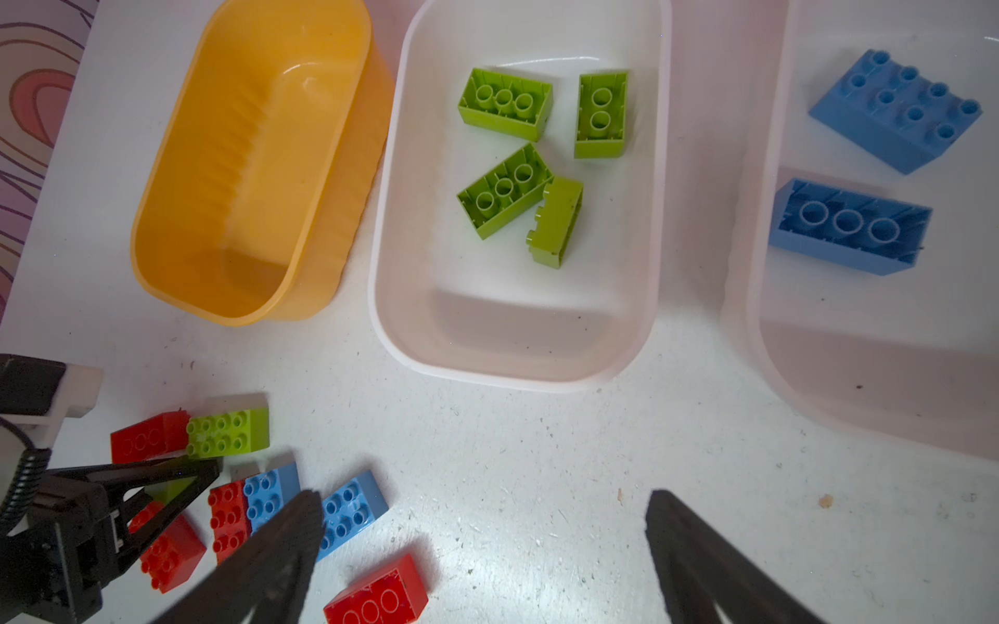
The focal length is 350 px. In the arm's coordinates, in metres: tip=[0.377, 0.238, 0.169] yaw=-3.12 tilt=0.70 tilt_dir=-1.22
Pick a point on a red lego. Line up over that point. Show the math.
Red lego: at (386, 599)
Going straight down, the gripper lands at: (536, 430)
Error right in the picture ≈ -0.099 m
Error up in the picture ≈ -0.101 m
Picture right, in the arm's axes = (cos(yaw), sin(yaw)) = (cos(-3.12), sin(-3.12)) = (-1.000, -0.022)
Picture up, in the arm's axes = (-sin(yaw), cos(yaw)) = (0.022, -1.000)
Move = error right × picture right + error up × picture up = -0.099 × (-1.000, -0.022) + (-0.101) × (0.022, -1.000) = (0.097, 0.103) m
Target = tip + move = (0.377, 0.238) + (0.097, 0.103) = (0.474, 0.341) m
Distance to move = √(0.097² + 0.103²) = 0.141 m
Lined up to begin with (within 0.02 m)? 0.141 ≥ 0.02, so no
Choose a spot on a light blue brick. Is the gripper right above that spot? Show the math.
Light blue brick: at (355, 505)
Going straight down, the gripper lands at: (536, 430)
Error right in the picture ≈ -0.127 m
Error up in the picture ≈ -0.049 m
Picture right, in the arm's axes = (cos(yaw), sin(yaw)) = (cos(-3.12), sin(-3.12)) = (-1.000, -0.022)
Picture up, in the arm's axes = (-sin(yaw), cos(yaw)) = (0.022, -1.000)
Move = error right × picture right + error up × picture up = -0.127 × (-1.000, -0.022) + (-0.049) × (0.022, -1.000) = (0.126, 0.052) m
Target = tip + move = (0.377, 0.238) + (0.126, 0.052) = (0.503, 0.290) m
Distance to move = √(0.126² + 0.052²) = 0.136 m
Lined up (within 0.02 m)? 0.136 ≥ 0.02, so no
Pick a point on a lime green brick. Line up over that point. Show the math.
Lime green brick: at (601, 87)
Going straight down, the gripper lands at: (536, 430)
Error right in the picture ≈ 0.055 m
Error up in the picture ≈ 0.218 m
Picture right, in the arm's axes = (cos(yaw), sin(yaw)) = (cos(-3.12), sin(-3.12)) = (-1.000, -0.022)
Picture up, in the arm's axes = (-sin(yaw), cos(yaw)) = (0.022, -1.000)
Move = error right × picture right + error up × picture up = 0.055 × (-1.000, -0.022) + 0.218 × (0.022, -1.000) = (-0.050, -0.219) m
Target = tip + move = (0.377, 0.238) + (-0.050, -0.219) = (0.327, 0.019) m
Distance to move = √((-0.050)² + (-0.219)²) = 0.225 m
Lined up to begin with (within 0.02 m)? 0.225 ≥ 0.02, so no
